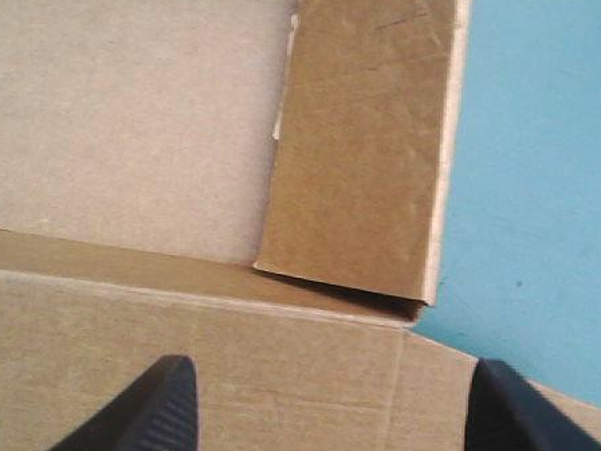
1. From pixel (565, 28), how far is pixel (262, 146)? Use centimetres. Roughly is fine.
~16 cm
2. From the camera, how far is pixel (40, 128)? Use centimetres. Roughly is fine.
~32 cm
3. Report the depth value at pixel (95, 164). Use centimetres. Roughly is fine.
~32 cm
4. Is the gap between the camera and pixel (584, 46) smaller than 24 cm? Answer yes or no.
no
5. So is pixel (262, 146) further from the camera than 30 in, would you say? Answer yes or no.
no
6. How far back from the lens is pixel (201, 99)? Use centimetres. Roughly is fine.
~32 cm
